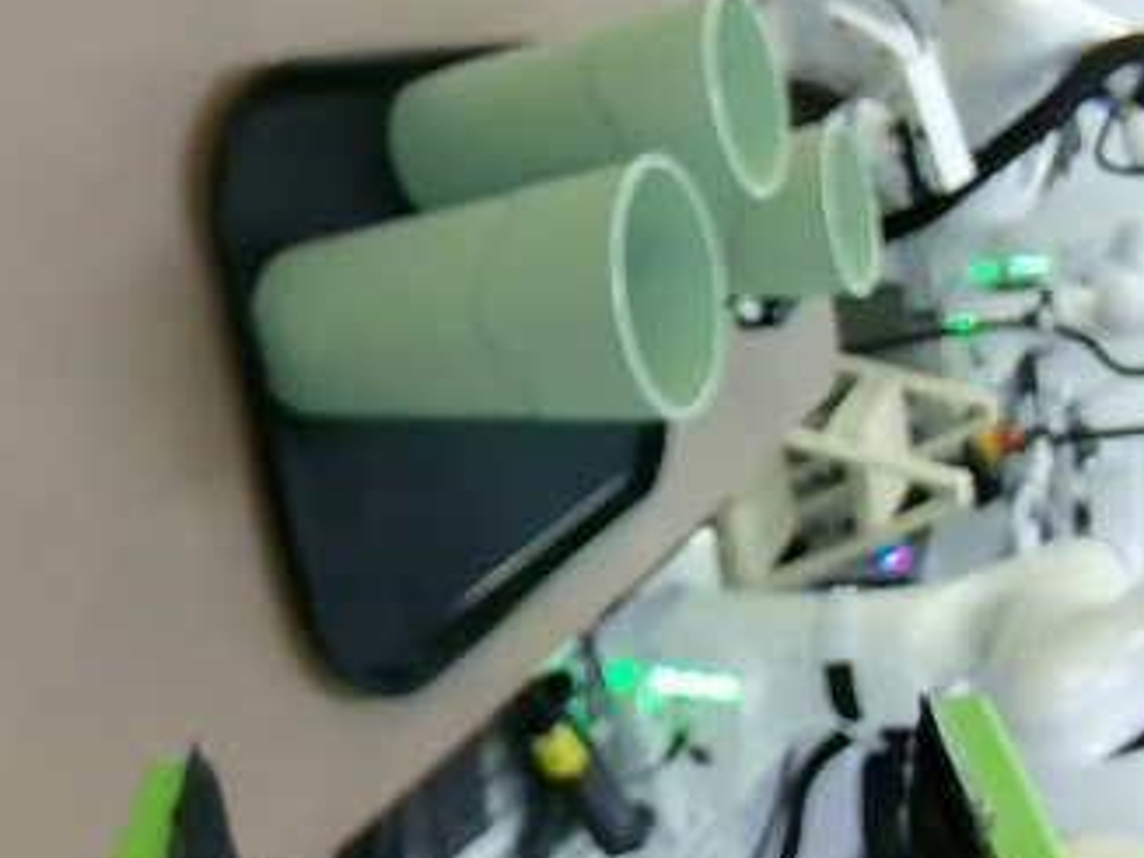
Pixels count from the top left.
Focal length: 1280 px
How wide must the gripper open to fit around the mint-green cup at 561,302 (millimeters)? 73 millimeters
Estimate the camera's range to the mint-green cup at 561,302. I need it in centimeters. 39.0 centimeters
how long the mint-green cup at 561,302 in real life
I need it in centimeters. 16.9 centimeters
